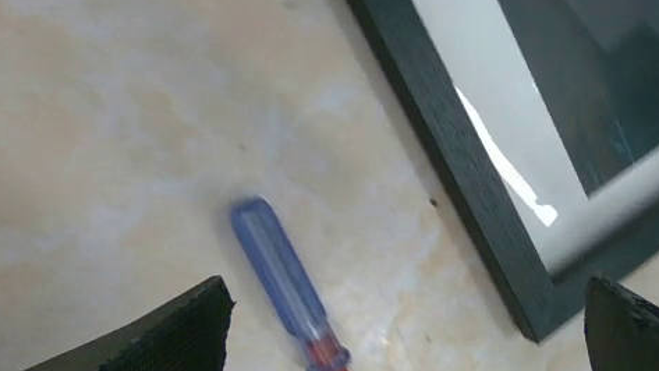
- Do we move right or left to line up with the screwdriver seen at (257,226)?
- Left.
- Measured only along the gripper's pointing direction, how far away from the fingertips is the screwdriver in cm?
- Approximately 7.4 cm.
